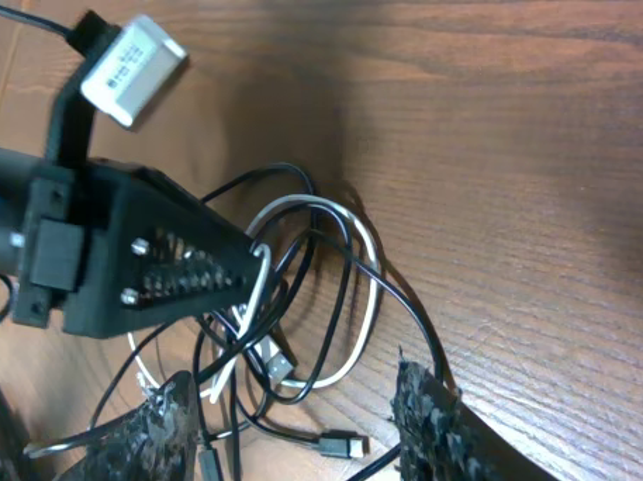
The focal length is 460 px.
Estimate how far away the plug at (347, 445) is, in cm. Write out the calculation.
Physical size: about 2.3 cm
Opposite edges: (317, 445), (365, 445)
Apparent size = 365 - 317 = 48 px
Distance from the camera = focal length * physical size / apparent size = 460 * 2.3 / 48 = 22.0 cm
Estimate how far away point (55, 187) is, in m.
0.160
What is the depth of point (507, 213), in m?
0.180
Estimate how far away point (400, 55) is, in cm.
22.8
